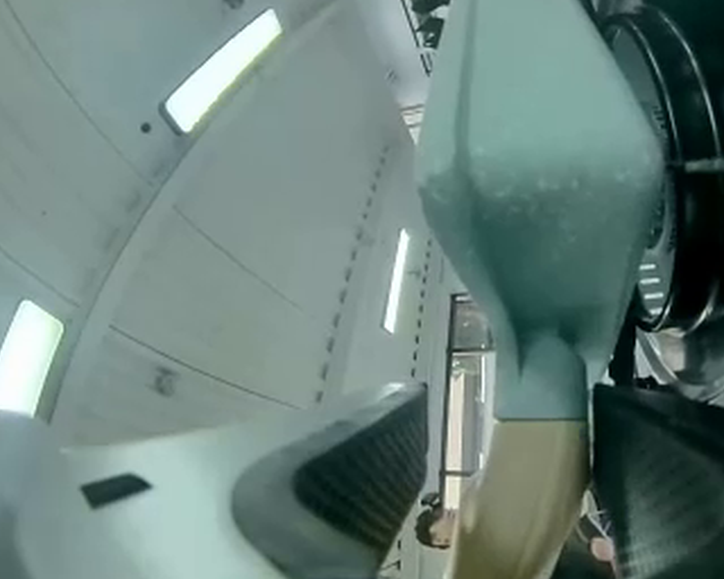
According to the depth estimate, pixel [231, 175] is 2.36m from the camera.
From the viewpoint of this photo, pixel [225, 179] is 2.32m away.
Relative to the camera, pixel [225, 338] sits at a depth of 2.34m.
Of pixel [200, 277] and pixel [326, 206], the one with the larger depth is pixel [326, 206].
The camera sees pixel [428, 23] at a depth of 2.42m.
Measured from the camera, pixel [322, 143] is 3.21m away.
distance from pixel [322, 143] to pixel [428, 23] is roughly 1.47m
